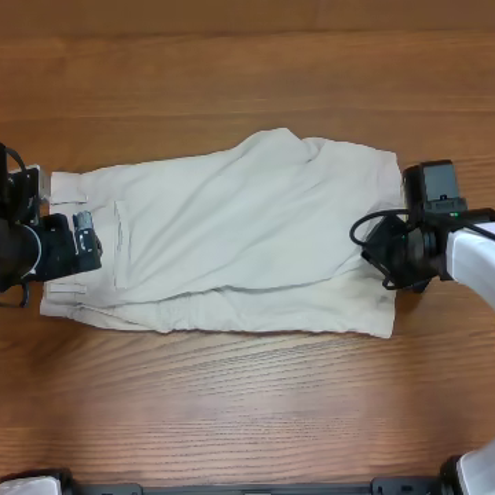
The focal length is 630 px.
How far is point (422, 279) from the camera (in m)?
0.84
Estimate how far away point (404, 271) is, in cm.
82.0
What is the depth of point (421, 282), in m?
0.84
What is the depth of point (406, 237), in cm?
79.2
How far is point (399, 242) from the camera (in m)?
0.81
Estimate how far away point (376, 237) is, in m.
0.84
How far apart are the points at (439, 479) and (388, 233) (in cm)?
31.2
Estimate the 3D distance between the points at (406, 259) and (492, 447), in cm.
25.7
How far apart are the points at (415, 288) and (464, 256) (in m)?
0.22
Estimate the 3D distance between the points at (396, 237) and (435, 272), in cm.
7.8
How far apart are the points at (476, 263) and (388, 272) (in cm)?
24.2
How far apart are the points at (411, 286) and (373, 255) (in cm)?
6.8
